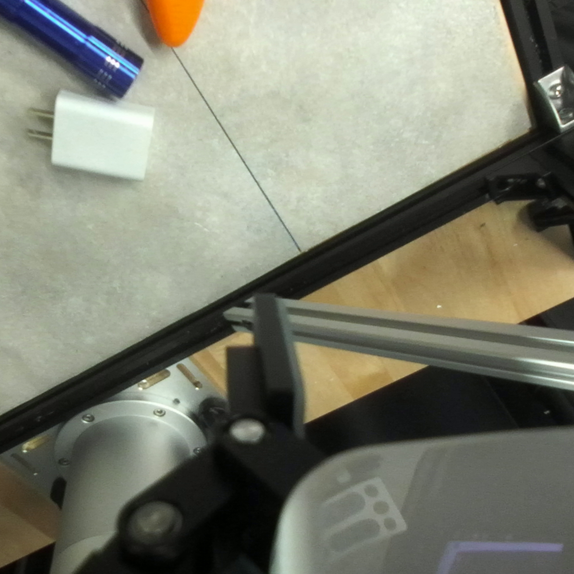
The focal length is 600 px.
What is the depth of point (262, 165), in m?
0.37
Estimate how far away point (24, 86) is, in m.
0.33
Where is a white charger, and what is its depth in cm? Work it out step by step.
Location: (102, 130)
Opposite edges: (82, 170), (95, 98)
Size in the image = √((95 - 82)² + (170 - 98)²) = 73 px
Physical size ≈ 3.9 cm
Depth = focal length · physical size / size in the image = 600 · 3.9 / 73 = 32.1 cm
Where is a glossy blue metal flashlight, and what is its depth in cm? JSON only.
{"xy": [117, 72], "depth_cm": 31.1}
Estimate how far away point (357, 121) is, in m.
0.36
